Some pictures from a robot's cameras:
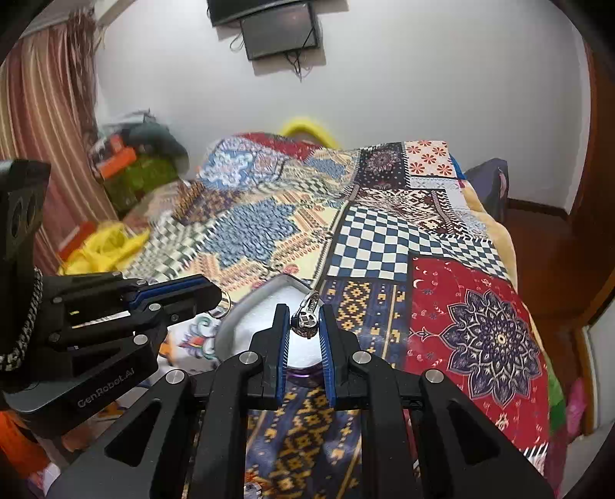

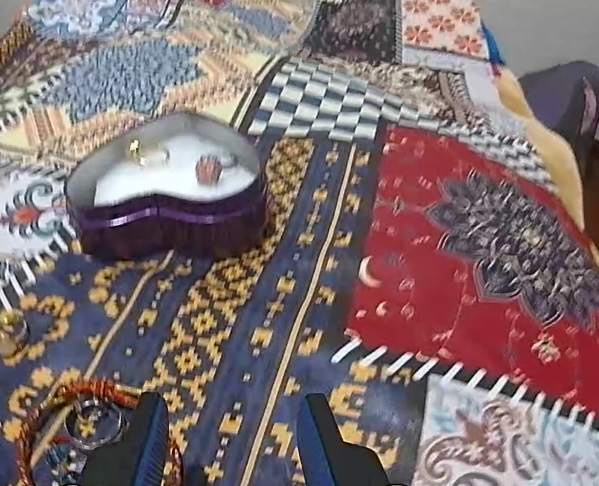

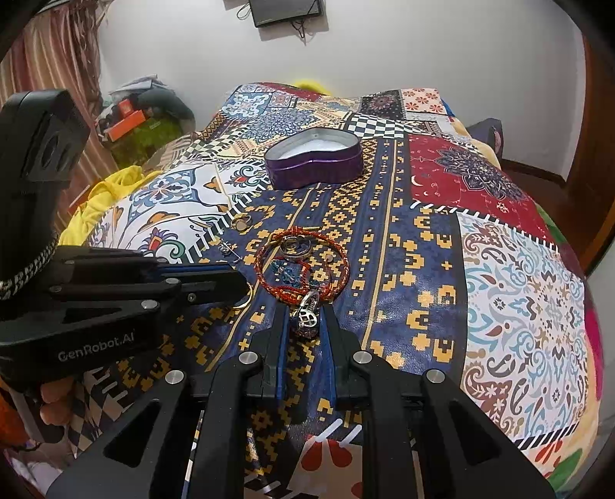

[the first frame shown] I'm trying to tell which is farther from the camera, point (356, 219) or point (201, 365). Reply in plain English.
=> Point (356, 219), by depth.
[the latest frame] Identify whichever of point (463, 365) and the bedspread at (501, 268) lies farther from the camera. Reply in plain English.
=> The bedspread at (501, 268).
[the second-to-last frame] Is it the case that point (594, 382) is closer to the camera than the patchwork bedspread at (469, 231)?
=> yes
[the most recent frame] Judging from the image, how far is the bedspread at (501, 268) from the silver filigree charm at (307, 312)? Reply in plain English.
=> That's roughly 0.123 m.
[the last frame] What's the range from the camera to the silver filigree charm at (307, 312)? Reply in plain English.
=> The silver filigree charm at (307, 312) sits about 0.118 m away.
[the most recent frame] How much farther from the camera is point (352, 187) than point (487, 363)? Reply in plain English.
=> 0.130 m farther.
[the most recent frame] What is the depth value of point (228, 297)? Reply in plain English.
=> Estimated at 0.132 m.
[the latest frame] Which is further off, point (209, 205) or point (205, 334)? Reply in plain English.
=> Point (209, 205) is the more distant one.
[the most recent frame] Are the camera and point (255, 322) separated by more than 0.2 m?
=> no
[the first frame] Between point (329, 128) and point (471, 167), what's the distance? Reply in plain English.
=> I get 0.902 m.
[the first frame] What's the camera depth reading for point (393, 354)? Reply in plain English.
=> 0.167 m, roughly.
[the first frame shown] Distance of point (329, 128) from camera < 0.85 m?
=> no
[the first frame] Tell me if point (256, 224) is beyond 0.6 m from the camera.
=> no
